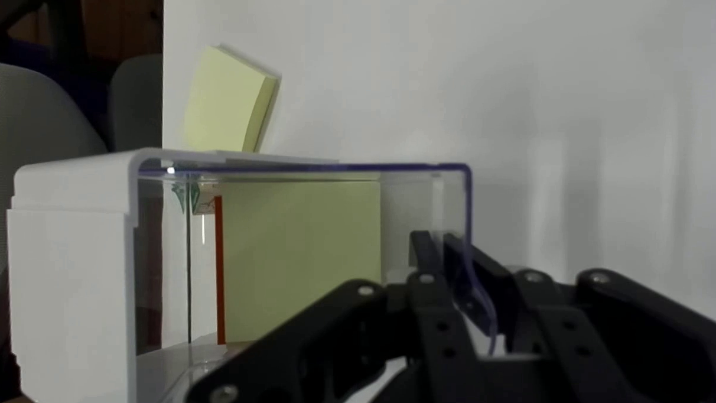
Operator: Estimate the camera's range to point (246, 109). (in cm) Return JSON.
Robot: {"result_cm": 30.3}
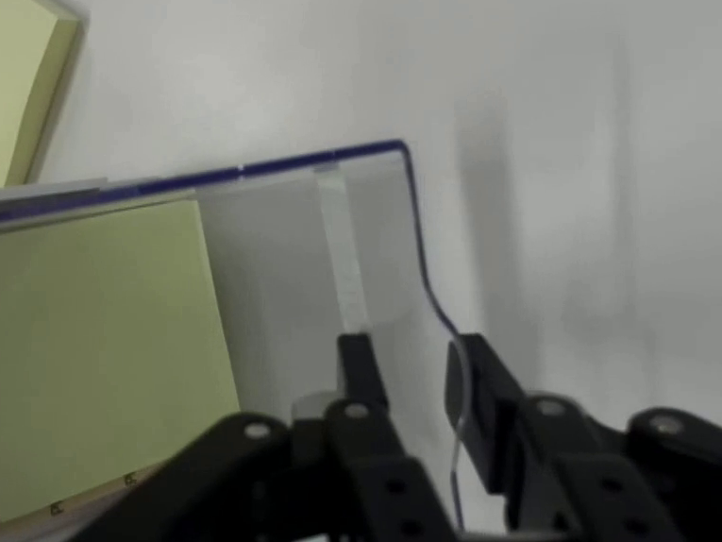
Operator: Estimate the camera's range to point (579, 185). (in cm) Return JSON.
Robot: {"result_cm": 18.9}
